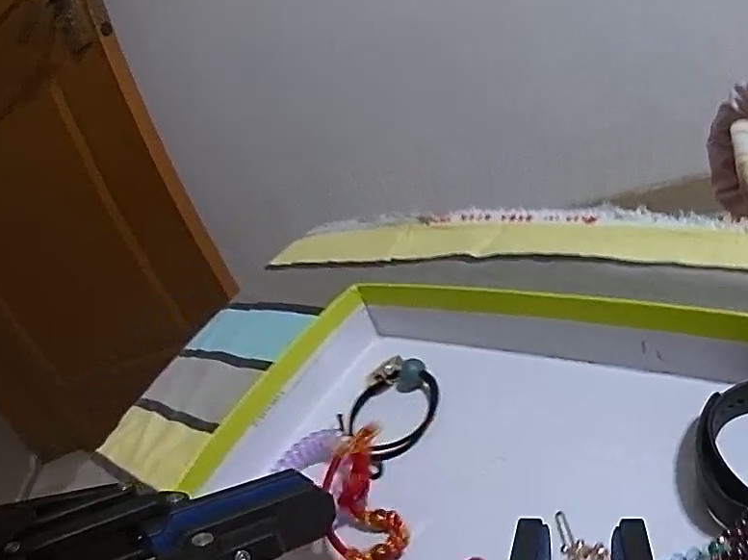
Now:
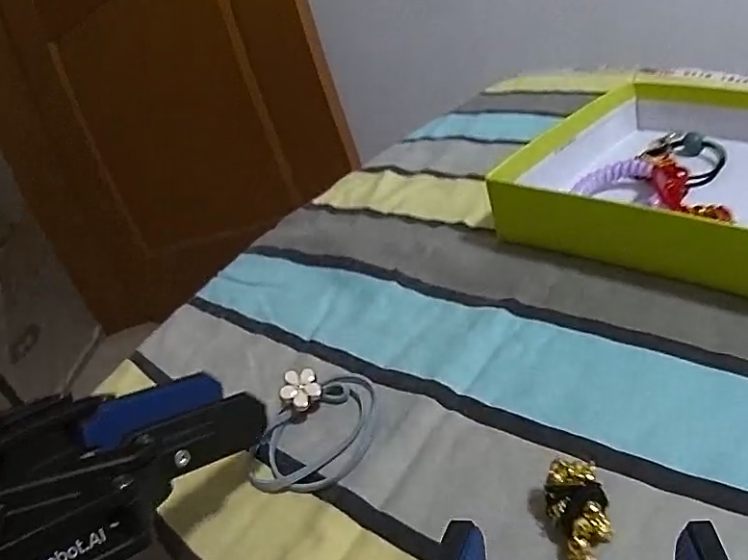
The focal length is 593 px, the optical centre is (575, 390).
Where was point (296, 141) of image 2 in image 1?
[172, 275]
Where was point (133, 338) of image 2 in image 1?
[70, 463]
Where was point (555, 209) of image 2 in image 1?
hidden
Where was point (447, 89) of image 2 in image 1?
[323, 186]
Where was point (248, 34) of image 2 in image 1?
[107, 170]
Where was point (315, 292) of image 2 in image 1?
out of view
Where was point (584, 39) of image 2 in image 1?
[453, 113]
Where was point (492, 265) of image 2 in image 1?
out of view
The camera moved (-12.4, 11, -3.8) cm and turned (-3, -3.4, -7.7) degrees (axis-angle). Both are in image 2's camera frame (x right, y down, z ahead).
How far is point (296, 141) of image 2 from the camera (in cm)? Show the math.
Match in image 1: (172, 275)
Lens distortion: too large to triangulate
Estimated depth ≈ 94.5 cm
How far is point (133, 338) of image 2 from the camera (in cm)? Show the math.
Match in image 1: (70, 463)
Lens distortion: too large to triangulate
Estimated depth ≈ 135.8 cm
